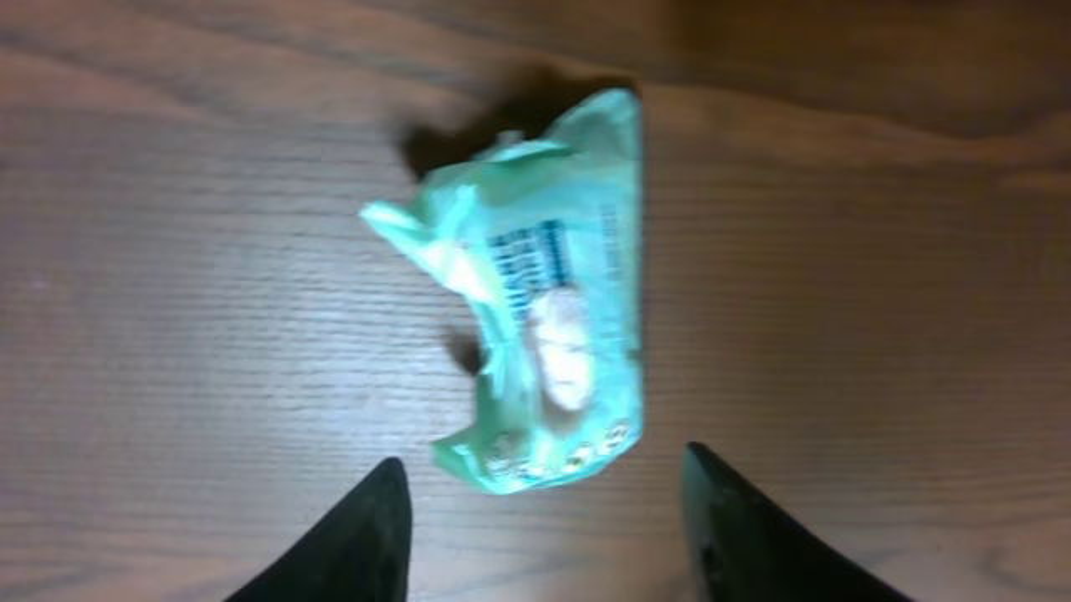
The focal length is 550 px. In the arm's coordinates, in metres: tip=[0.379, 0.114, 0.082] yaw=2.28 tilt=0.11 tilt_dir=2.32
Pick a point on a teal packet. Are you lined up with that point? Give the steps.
Teal packet: pixel (519, 224)
Where the gripper would land: (509, 345)
Offset right in the image: about 0.003 m
Offset up in the image: about 0.033 m
Image right, in the arm's axes = (cos(yaw), sin(yaw)) = (cos(2.28), sin(2.28)) = (-0.651, 0.759)
Image up, in the arm's axes = (-sin(yaw), cos(yaw)) = (-0.759, -0.651)
Move = offset right * image right + offset up * image up = 0.003 * (-0.651, 0.759) + 0.033 * (-0.759, -0.651) = (-0.027, -0.019) m
New position = tip + move = (0.379, 0.114) + (-0.027, -0.019) = (0.352, 0.095) m
Distance to move = sqrt((-0.027)^2 + (-0.019)^2) = 0.033 m
Lined up (within 0.02 m)? 0.033 >= 0.02, so no
